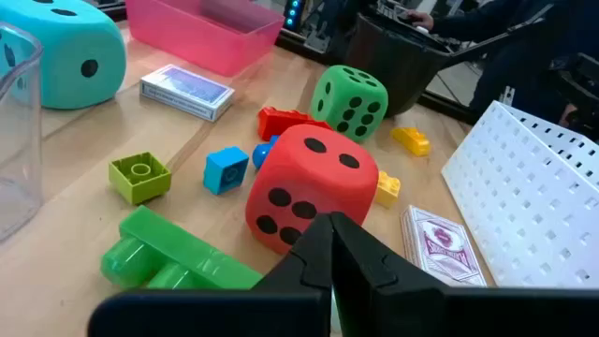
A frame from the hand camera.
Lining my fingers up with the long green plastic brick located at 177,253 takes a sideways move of 8.2cm to the left.
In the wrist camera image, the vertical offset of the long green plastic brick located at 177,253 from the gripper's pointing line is 4.8cm down.
